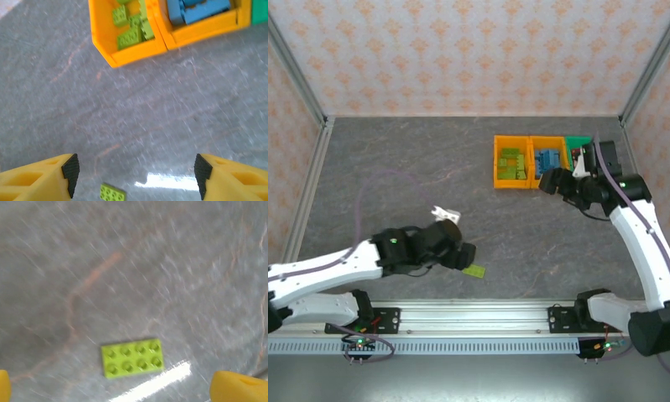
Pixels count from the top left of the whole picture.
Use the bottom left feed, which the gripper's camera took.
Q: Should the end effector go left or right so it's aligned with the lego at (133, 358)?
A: right
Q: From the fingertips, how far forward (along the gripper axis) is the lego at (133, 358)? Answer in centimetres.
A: 11.1
